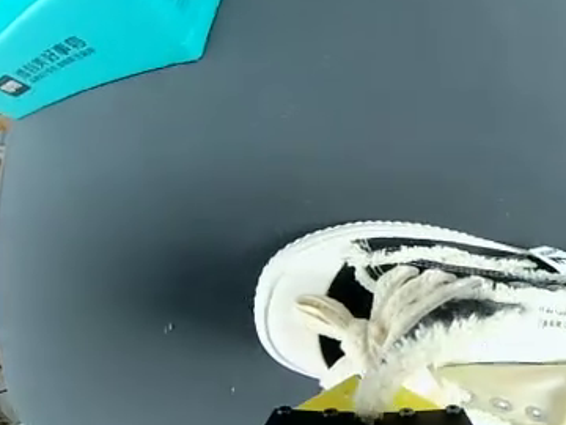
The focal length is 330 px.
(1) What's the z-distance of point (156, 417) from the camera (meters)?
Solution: Estimated at 0.245 m.
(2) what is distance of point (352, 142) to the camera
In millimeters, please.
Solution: I'd say 226 mm.
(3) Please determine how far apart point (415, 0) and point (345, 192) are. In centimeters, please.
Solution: Just about 18.5 cm.
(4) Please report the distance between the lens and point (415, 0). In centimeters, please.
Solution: 23.1 cm from the camera.
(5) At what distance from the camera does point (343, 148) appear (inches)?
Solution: It's 9.0 in away.
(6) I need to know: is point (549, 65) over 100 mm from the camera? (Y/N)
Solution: Y
